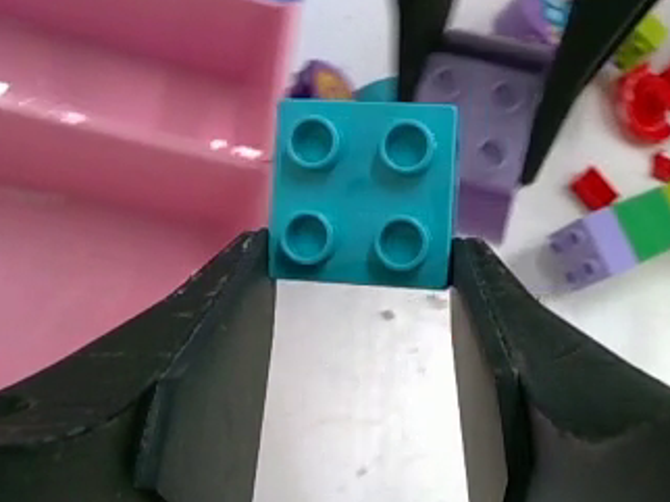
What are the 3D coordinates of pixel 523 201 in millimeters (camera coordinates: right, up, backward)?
(102, 27, -436)

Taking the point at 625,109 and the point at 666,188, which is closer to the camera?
the point at 666,188

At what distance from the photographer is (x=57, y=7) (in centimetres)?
34.8

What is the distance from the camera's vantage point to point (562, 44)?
0.189m

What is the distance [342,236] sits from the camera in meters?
0.135

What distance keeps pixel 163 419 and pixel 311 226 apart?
58 millimetres

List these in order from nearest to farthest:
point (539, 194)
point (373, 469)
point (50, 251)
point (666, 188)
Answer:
point (50, 251) < point (373, 469) < point (666, 188) < point (539, 194)

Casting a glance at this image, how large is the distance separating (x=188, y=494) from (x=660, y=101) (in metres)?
0.449

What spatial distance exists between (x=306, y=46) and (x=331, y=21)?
23 millimetres

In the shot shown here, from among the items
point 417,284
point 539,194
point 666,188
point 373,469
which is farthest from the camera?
point 539,194

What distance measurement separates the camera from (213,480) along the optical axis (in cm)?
10.6

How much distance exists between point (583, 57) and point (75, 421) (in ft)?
0.505

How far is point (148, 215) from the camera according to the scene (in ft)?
1.171

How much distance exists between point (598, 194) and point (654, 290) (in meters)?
0.062

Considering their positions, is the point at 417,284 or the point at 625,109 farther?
the point at 625,109

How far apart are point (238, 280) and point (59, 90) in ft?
0.893

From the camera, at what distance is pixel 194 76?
385 millimetres

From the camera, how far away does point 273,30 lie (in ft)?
1.129

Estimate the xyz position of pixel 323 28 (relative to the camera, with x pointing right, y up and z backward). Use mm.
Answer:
(-6, 118, -423)

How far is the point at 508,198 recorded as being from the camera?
216mm

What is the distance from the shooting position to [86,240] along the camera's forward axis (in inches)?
13.65

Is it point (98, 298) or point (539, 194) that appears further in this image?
point (539, 194)

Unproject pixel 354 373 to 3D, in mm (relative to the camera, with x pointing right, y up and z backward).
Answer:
(9, -54, -375)
